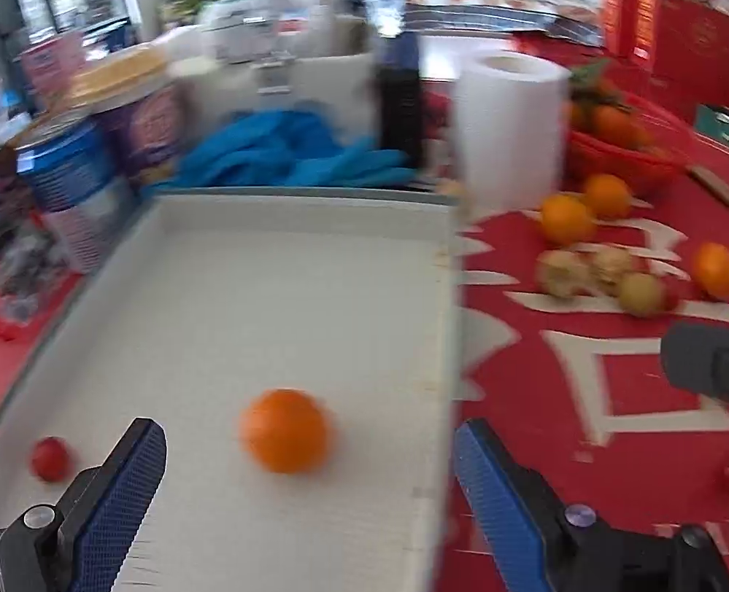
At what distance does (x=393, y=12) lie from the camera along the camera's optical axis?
4.306ft

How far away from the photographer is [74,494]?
0.222ft

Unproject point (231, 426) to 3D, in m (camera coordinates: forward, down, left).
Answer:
(0.191, 0.060, 0.059)

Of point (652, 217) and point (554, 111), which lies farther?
point (652, 217)

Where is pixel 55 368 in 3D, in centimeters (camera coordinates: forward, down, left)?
(19.6, 3.8, 16.3)

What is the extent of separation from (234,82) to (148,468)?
290 millimetres

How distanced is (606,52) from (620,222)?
1.392 metres

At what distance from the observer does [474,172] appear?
296 millimetres

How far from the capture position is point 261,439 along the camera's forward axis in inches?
6.13

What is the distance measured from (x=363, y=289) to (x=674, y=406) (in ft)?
0.600

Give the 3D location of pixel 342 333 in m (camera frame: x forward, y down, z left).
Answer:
(0.229, 0.019, 0.011)

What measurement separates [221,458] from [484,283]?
0.170m

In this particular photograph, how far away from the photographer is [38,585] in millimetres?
44

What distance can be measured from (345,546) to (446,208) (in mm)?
186

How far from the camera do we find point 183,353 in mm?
223

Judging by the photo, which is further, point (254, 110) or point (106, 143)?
point (254, 110)

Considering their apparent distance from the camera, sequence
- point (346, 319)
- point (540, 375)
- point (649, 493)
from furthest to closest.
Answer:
point (346, 319) > point (540, 375) > point (649, 493)

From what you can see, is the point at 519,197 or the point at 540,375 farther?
the point at 519,197

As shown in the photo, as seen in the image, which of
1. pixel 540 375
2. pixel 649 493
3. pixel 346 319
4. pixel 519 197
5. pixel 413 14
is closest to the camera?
pixel 649 493

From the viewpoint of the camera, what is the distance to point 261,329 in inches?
9.15

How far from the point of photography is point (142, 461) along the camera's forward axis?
0.087 m

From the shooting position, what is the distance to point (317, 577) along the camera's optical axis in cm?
14.3

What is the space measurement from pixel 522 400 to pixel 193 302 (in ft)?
0.616
